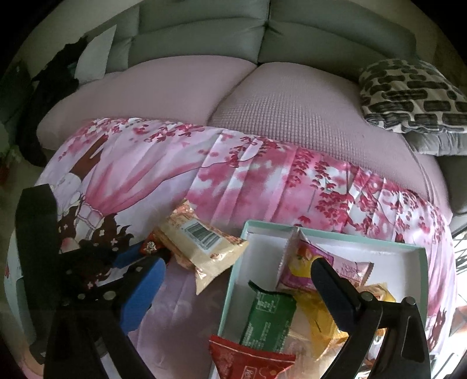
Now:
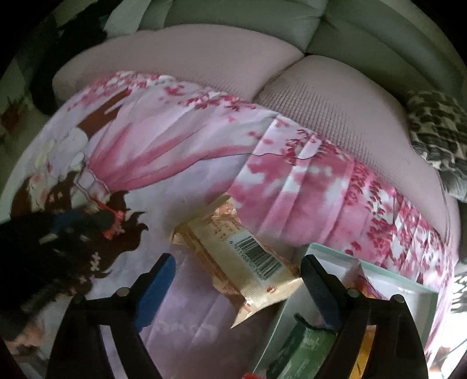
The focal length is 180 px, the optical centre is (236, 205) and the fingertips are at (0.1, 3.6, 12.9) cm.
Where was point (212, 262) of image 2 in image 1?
[173, 245]
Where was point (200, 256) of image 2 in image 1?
[167, 244]
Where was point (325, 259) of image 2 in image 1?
[268, 234]
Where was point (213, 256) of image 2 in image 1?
[172, 241]
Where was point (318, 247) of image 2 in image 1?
[257, 223]
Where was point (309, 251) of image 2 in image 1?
[247, 228]
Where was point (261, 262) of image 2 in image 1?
[203, 237]
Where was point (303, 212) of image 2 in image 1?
[246, 202]
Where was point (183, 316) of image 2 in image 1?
[164, 296]
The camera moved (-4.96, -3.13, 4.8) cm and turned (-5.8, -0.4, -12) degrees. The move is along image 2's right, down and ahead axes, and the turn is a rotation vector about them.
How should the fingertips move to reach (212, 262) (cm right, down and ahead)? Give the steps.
In image 1: (173, 245)
Lens distortion: small
With the camera's turn undone = (173, 245) rotated by (5.8, 0.4, 12) degrees = (170, 213)
Parallax in y = 213 - 262 = -49 px
Pixels from centre = 213 - 205 = 8 px
Depth = (focal length * move down - pixels from centre * move ahead) / parallax = (180 * (-3.13) - 8 * 4.8) / (-49) = (-563.4 - 38.4) / (-49) = -601.8 / (-49) = 12.3 cm
Right of the camera = (x - centre x) * depth / focal length = (212 - 236) * 12.3 / 180 = -1.6 cm
Down from the camera = (y - centre y) * depth / focal length = (262 - 205) * 12.3 / 180 = 3.9 cm
From the fingertips = (right, down, depth) - fingertips = (-1.6, 3.9, 12.3) - (0.1, 3.6, 12.9) = (-1.7, 0.3, -0.6) cm
Between the fingers? yes
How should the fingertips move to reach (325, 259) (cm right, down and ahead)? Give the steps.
In image 1: (268, 234)
Lens distortion: too large to triangulate
Depth by eye ~ 14.3 cm
Right of the camera ~ 8.0 cm
Down from the camera ~ 4.8 cm
From the fingertips = (right, down, depth) - fingertips = (8.0, 4.8, 14.3) - (0.1, 3.6, 12.9) = (7.9, 1.2, 1.4) cm
Between the fingers? no
